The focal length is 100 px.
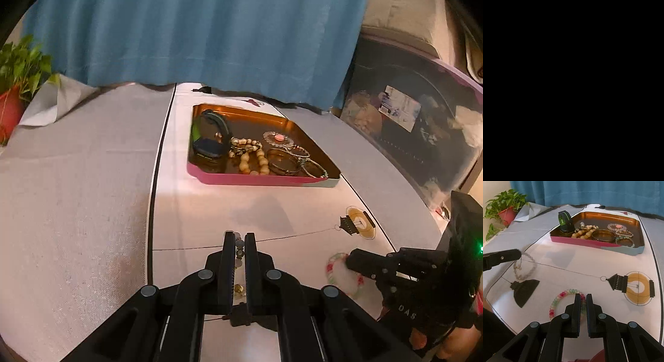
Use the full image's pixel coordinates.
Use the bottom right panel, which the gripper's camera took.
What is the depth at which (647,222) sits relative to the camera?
0.323 m

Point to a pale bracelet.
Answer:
(525,266)

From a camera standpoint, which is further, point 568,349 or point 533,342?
point 568,349

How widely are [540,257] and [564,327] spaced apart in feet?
0.586

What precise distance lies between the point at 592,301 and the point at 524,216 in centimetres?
74.6

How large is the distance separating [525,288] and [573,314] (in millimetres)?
115

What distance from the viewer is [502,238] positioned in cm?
42.1

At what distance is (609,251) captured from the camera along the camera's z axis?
0.197 m

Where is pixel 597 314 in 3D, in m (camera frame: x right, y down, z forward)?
(0.021, 0.039, 0.084)

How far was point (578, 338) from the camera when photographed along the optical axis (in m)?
0.098

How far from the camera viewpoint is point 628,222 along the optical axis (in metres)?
0.319

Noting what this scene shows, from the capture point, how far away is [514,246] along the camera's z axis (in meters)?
0.297

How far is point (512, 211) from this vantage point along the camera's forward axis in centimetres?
52.6

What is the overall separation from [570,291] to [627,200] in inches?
21.59

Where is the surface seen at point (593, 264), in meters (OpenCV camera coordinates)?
(0.037, -0.012, 0.177)

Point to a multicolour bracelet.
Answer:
[556,303]

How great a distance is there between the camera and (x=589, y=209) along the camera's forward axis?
0.508 metres

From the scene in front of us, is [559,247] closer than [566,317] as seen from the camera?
No

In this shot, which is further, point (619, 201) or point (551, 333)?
point (619, 201)
